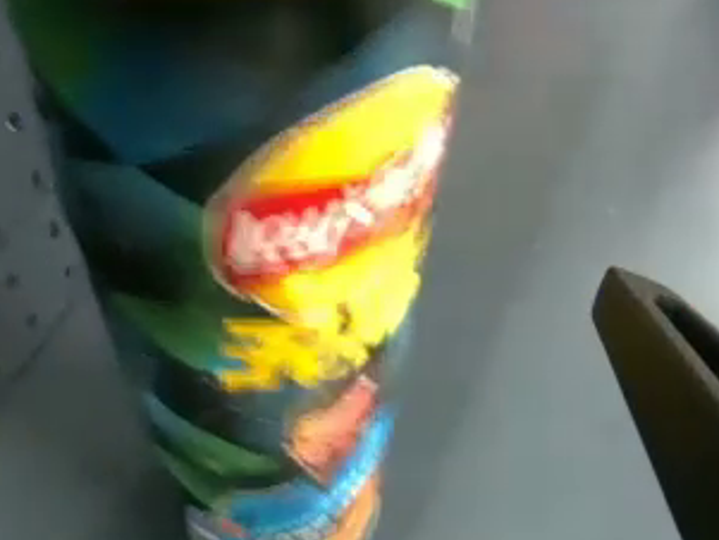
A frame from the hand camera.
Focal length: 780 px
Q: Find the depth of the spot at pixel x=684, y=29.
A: 41.2cm.
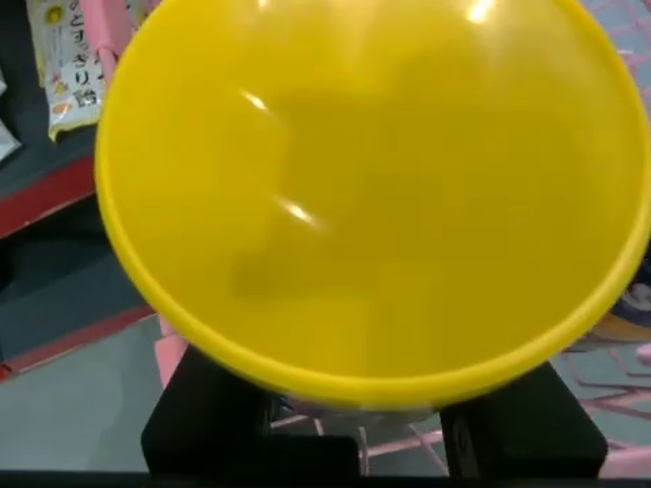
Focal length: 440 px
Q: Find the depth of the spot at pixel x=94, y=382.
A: 94.3cm.
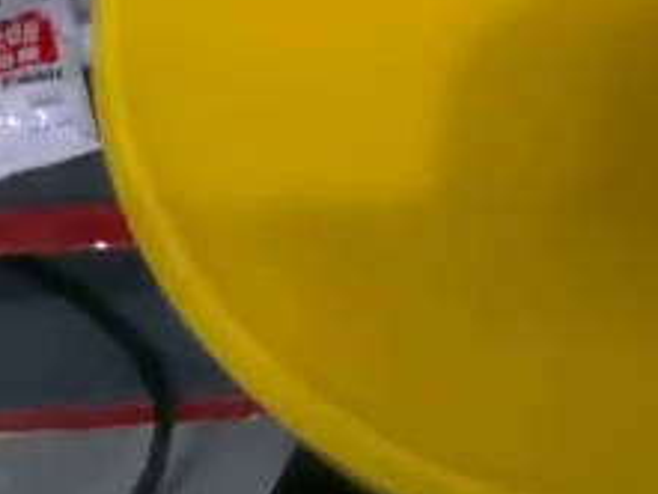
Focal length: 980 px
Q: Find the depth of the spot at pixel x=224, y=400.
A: 114.6cm.
